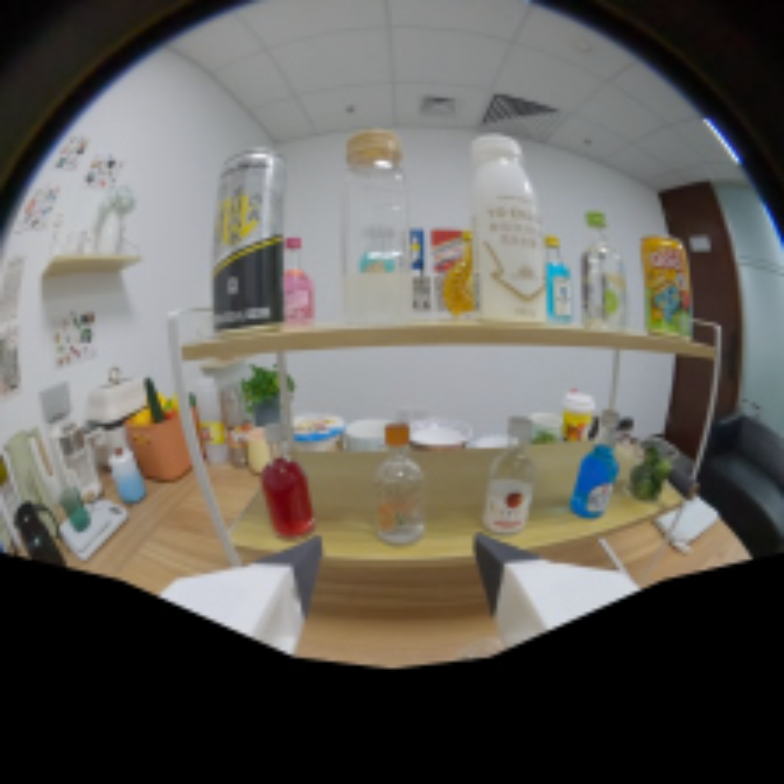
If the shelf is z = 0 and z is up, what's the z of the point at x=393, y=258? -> 21.2 centimetres
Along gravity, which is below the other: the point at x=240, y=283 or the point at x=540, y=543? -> The point at x=540, y=543
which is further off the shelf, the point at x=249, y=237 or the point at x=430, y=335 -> The point at x=249, y=237
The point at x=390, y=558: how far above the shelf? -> 0.0 centimetres
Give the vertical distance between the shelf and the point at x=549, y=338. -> 16.4 centimetres
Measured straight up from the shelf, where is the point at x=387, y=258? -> 21.2 centimetres
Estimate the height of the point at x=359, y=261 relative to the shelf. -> 21.1 centimetres
